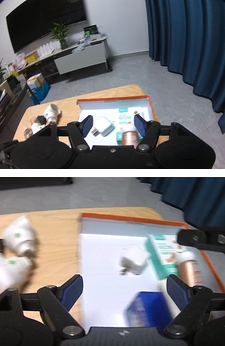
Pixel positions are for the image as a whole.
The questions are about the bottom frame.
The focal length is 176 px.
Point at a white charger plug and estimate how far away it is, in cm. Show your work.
Location: (134, 260)
Endpoints: (130, 273), (138, 246)
Apparent span = √((138 - 130)² + (273 - 246)²) = 28 px
Actual span ≈ 4.4 cm
Depth = focal length · actual span / apparent span = 176 · 4.4 / 28 = 27.7 cm
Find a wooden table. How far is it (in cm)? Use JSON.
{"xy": [50, 222], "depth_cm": 32.7}
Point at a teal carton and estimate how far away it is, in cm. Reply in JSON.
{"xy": [161, 256], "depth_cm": 28.5}
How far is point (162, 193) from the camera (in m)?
1.417
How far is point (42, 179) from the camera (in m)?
1.235
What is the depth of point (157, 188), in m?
1.496
